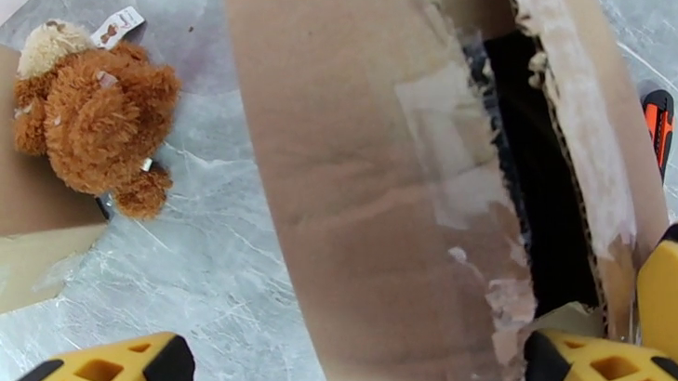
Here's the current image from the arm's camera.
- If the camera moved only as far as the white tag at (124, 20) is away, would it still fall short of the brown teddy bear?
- No.
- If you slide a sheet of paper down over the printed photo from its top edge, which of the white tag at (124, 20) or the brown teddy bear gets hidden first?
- The white tag.
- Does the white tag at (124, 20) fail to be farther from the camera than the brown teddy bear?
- No.
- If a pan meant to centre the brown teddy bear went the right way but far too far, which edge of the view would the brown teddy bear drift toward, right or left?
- Right.
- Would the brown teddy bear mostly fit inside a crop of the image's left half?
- Yes.
